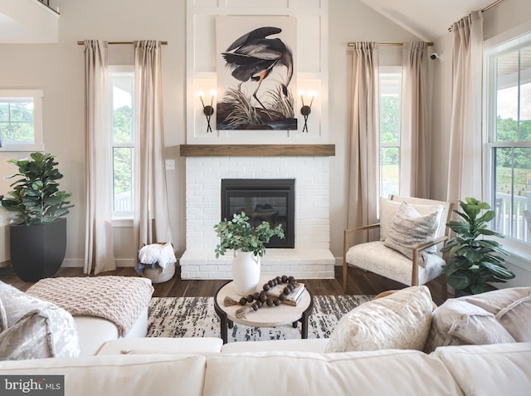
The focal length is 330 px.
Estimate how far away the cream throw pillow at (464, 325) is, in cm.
97.0
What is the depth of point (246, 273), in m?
2.04
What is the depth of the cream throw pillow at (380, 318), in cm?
101.4
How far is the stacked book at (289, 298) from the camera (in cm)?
202.9
